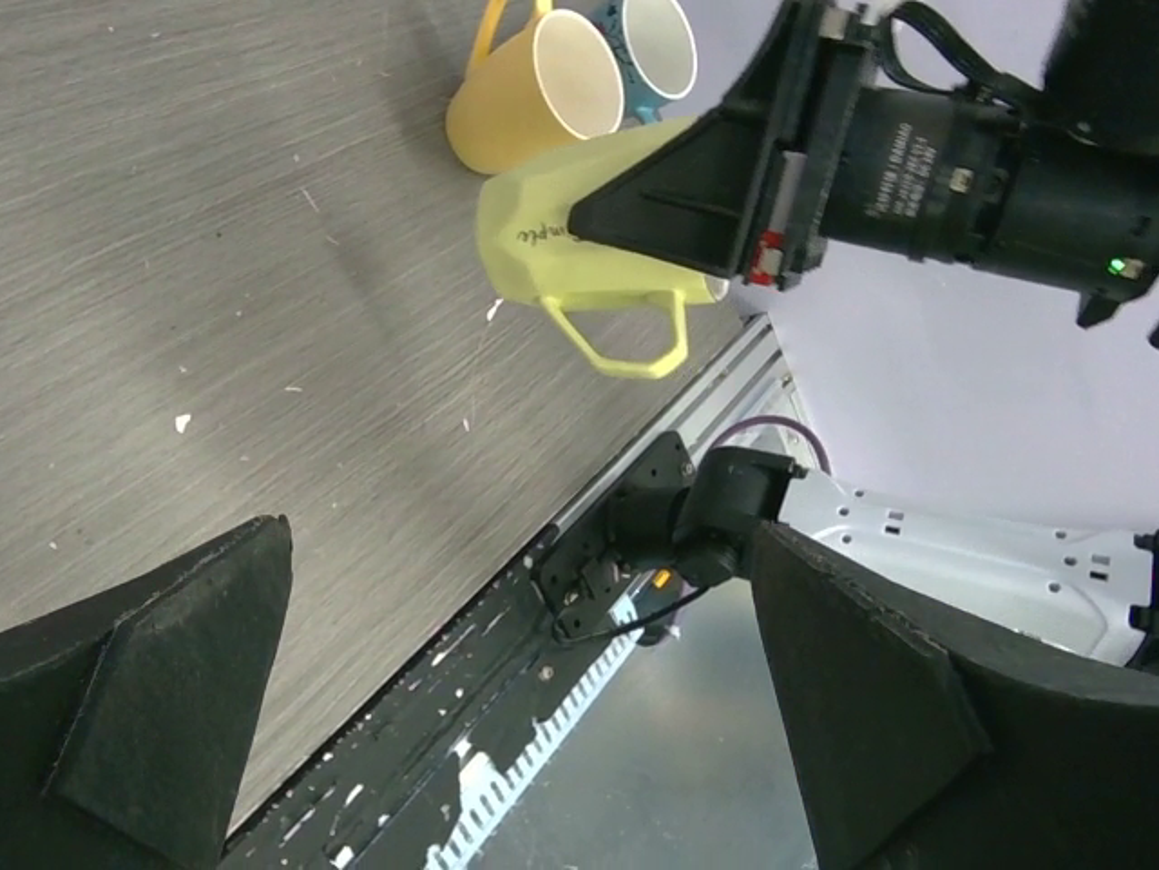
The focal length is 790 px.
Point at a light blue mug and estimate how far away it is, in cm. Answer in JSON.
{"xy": [669, 80], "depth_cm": 56.9}
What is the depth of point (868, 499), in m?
0.49
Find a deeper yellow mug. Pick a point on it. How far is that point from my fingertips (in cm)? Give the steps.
Where the fingertips would meet: at (519, 534), depth ≈ 14.9 cm
Deeper yellow mug: at (540, 95), depth ≈ 45.9 cm
Ahead = object depth − fingertip depth = 45.9 − 14.9 = 31.0 cm
Right of the fingertips ≈ 0.7 cm
Down from the fingertips ≈ -22.1 cm
Straight-line distance = √(ahead² + right² + down²) = √(31.0² + 0.7² + (-22.1)²) = 38.1 cm
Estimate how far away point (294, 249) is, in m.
0.45
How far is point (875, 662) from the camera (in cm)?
9.6
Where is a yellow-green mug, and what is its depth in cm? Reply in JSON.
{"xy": [556, 272], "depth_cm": 35.9}
